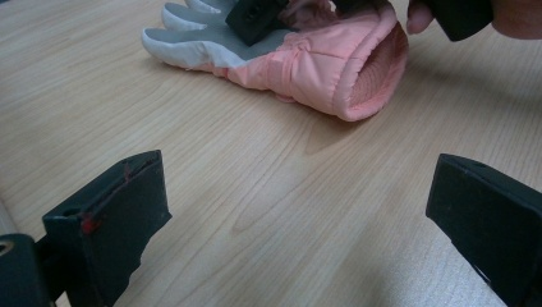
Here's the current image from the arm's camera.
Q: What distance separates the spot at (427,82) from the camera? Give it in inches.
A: 7.5 inches
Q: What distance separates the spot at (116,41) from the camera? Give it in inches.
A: 10.6 inches
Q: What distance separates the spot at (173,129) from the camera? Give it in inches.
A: 7.1 inches
